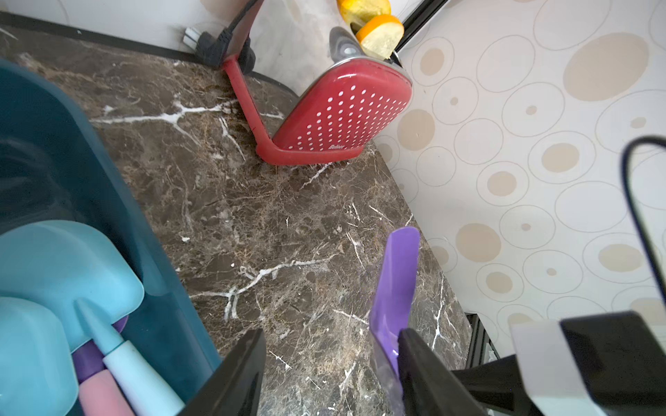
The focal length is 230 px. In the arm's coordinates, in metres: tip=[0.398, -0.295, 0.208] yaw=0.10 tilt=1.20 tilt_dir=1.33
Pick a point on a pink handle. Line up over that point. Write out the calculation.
Pink handle: pixel (102, 400)
Going straight down, the gripper lands at: (197, 362)
Error right in the image ~ -0.060 m
Error up in the image ~ -0.023 m
Image right, in the arm's axes = (cos(yaw), sin(yaw)) = (cos(0.10), sin(0.10)) = (0.995, 0.100)
Image up, in the arm's axes = (-sin(yaw), cos(yaw)) = (-0.100, 0.995)
Move = error right * image right + error up * image up = -0.060 * (0.995, 0.100) + (-0.023) * (-0.100, 0.995) = (-0.057, -0.029) m
New position = tip + move = (0.398, -0.295) + (-0.057, -0.029) = (0.341, -0.324) m
Distance to move = sqrt((-0.057)**2 + (-0.029)**2) = 0.064 m
Already lined up (within 0.02 m)? 0.064 >= 0.02, so no
